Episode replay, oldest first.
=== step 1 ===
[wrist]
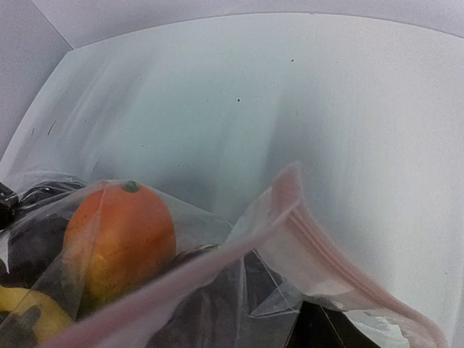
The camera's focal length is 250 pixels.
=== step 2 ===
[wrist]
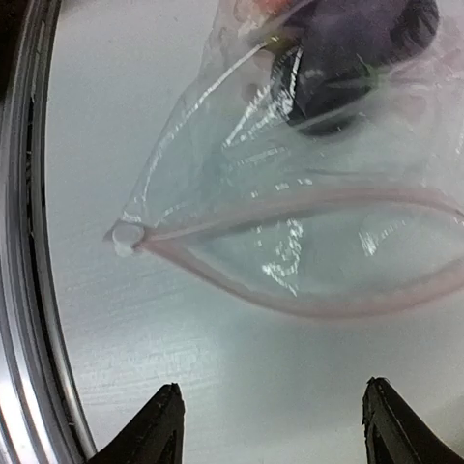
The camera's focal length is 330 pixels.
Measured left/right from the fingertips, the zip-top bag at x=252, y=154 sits 12 mm left.
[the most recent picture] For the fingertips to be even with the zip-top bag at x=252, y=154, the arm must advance 163 mm.
